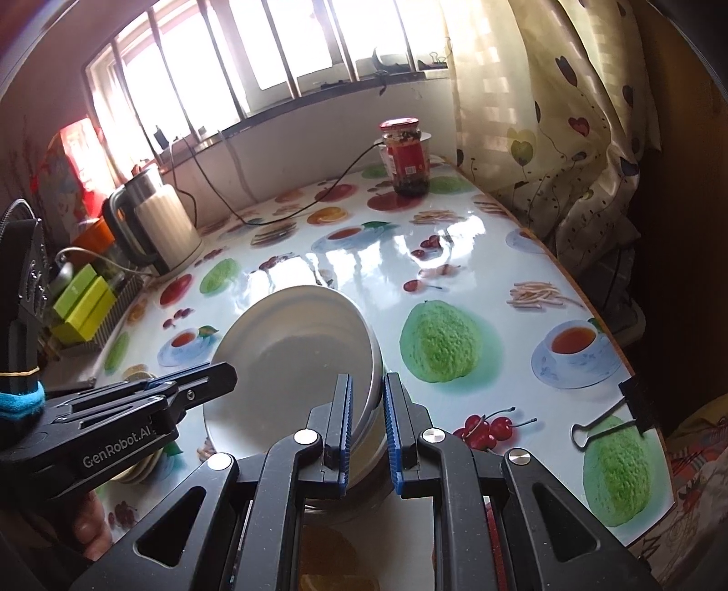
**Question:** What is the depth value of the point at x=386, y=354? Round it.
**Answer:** Approximately 10 inches.

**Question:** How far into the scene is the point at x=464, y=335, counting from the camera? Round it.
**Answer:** Approximately 9 inches.

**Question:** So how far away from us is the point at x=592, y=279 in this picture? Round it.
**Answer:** Approximately 19 inches.

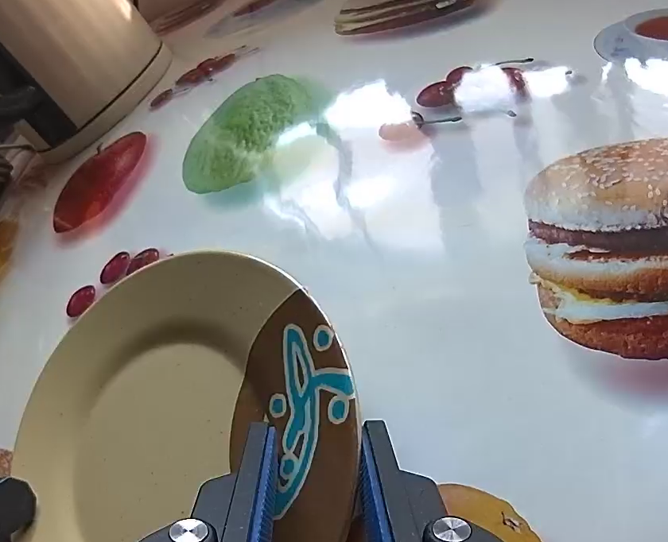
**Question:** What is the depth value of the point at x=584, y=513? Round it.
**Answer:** Approximately 4 inches.

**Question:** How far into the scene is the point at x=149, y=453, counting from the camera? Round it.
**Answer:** Approximately 6 inches.

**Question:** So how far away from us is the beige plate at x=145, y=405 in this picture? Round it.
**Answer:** Approximately 6 inches.

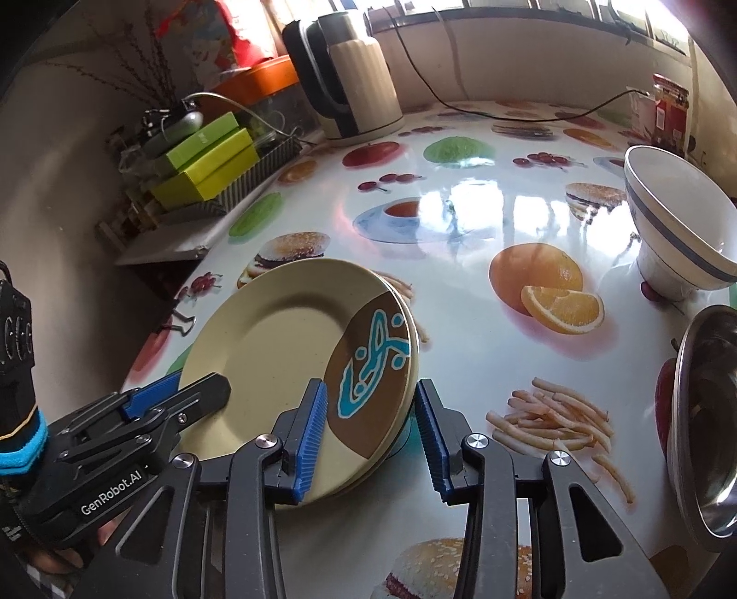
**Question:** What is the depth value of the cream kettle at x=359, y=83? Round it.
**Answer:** Approximately 13 inches.

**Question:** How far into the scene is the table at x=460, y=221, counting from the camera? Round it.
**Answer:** Approximately 8 inches.

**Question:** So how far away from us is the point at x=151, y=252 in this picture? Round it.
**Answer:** Approximately 19 inches.

